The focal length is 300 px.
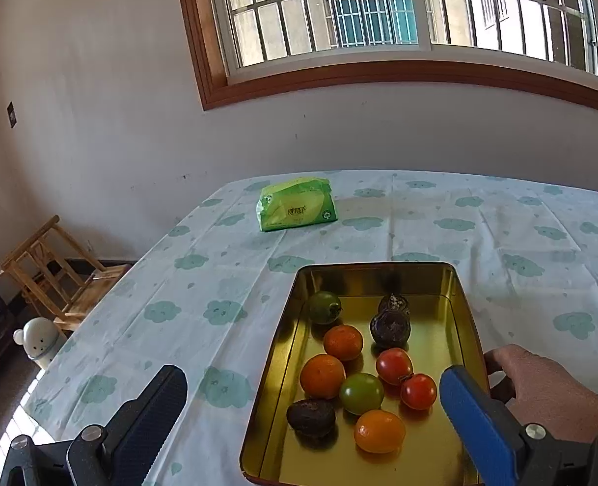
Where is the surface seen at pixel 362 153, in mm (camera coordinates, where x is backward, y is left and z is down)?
(-915, -195, -287)

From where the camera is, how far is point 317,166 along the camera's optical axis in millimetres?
987

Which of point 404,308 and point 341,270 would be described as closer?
point 404,308

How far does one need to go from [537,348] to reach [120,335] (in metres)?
0.53

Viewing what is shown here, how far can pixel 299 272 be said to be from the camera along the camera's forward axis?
332mm

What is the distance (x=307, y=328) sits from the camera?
12.72 inches

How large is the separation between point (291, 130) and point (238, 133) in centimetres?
19.9

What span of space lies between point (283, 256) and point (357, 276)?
15.5 centimetres

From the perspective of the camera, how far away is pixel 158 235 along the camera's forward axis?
1.42m

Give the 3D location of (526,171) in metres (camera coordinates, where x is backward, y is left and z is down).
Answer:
(-0.738, -0.704, -0.251)

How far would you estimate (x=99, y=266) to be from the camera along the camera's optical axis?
124.0 cm

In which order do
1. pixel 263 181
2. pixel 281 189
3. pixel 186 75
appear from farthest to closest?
1. pixel 186 75
2. pixel 263 181
3. pixel 281 189

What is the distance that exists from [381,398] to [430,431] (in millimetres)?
54

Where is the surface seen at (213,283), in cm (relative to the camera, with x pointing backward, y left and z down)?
(-43.1, 12.6, 5.8)

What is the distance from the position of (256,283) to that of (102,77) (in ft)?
4.45

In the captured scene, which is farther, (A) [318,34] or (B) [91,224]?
(B) [91,224]

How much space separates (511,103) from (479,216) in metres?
0.52

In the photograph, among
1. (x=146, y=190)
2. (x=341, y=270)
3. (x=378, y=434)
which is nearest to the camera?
(x=378, y=434)

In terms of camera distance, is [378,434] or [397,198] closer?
[378,434]

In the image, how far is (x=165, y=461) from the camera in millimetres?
203

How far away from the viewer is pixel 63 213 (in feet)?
5.47

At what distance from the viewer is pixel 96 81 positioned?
104.8cm

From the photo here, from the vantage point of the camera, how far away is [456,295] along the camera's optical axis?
0.28 m
